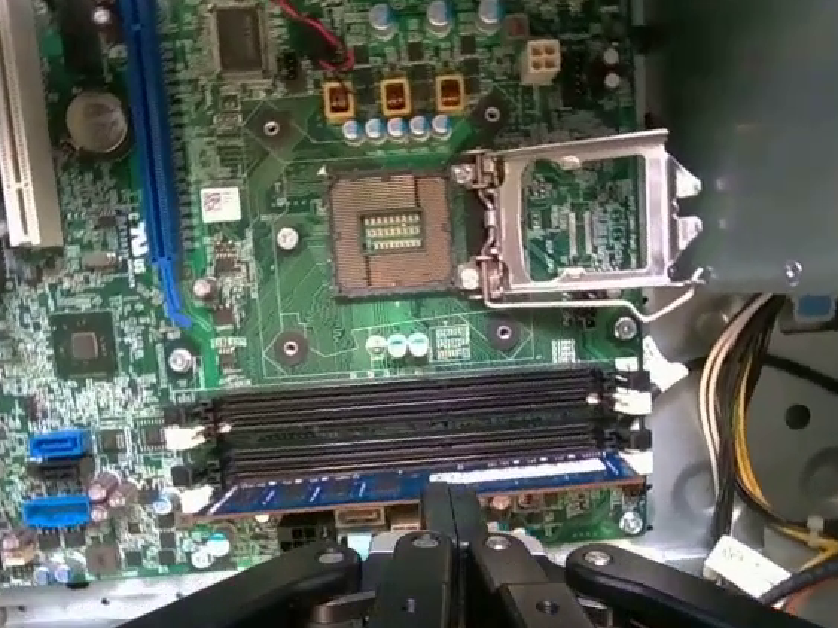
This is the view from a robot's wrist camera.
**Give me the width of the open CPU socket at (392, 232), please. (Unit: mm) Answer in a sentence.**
The width of the open CPU socket at (392, 232) is 40 millimetres.

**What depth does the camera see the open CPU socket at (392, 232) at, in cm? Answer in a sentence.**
The range from the camera to the open CPU socket at (392, 232) is 20.1 centimetres.

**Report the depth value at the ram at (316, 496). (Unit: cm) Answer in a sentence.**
The distance between the lens and the ram at (316, 496) is 18.7 centimetres.

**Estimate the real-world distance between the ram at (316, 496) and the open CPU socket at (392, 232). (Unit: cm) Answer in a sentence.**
The distance of the ram at (316, 496) from the open CPU socket at (392, 232) is about 9.1 centimetres.

